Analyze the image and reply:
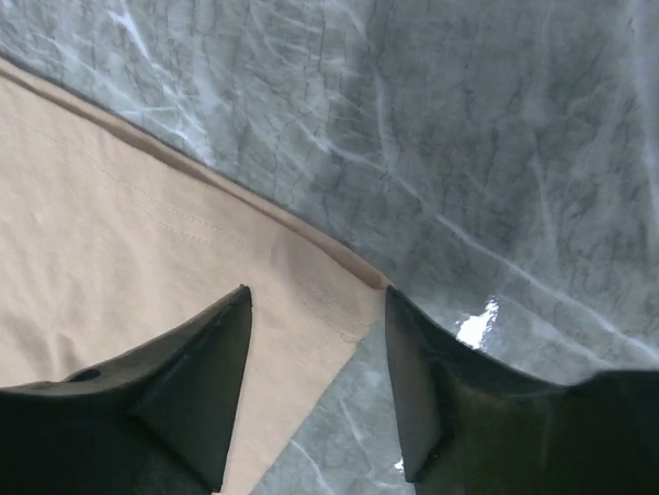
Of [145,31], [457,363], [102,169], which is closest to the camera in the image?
[457,363]

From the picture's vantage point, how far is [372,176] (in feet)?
0.469

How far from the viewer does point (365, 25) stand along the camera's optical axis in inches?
5.03

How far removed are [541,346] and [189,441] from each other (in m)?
0.118

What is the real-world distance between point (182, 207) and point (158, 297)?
4.5 centimetres

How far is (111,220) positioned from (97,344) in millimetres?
68

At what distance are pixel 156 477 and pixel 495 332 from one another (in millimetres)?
117

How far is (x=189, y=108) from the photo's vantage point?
152 mm

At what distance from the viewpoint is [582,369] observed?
146mm

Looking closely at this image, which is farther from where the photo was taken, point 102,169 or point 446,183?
point 102,169

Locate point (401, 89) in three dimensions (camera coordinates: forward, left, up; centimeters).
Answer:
(13.1, -2.2, 4.8)

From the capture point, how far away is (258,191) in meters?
0.156

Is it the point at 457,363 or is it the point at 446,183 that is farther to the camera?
the point at 446,183

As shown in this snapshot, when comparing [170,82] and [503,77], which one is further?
[170,82]

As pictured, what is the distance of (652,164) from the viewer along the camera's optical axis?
0.120m

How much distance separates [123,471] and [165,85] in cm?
12.9

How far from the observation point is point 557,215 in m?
0.132

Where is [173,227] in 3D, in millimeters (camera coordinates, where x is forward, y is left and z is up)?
(171, 62, 8)

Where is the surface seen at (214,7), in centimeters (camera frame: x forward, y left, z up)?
(13.8, 3.7, 7.7)

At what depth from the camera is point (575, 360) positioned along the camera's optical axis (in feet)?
0.479

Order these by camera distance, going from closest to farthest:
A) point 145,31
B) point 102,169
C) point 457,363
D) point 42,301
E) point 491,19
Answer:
point 457,363
point 491,19
point 145,31
point 102,169
point 42,301

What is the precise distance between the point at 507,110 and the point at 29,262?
8.37 inches

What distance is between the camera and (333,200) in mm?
150
